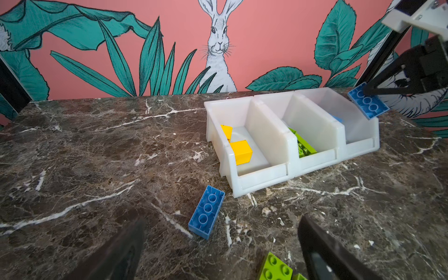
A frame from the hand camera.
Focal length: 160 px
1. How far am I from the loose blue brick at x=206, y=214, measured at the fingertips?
Distance is 15.3 centimeters.
